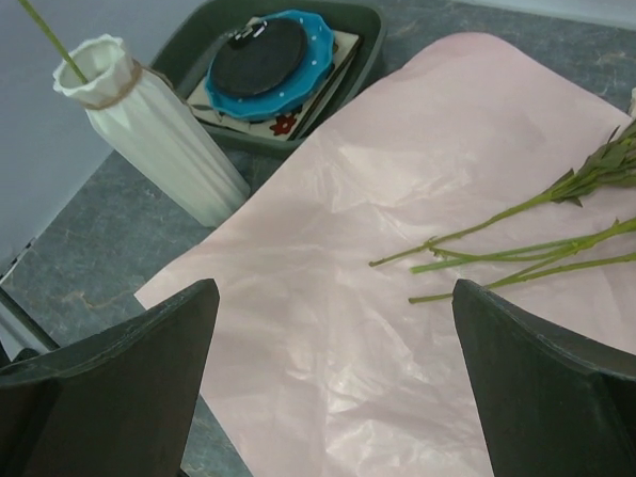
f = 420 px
Depth-wise, along the approach, the paper at (337, 383) lies in front of the fingers by 7.4 cm.
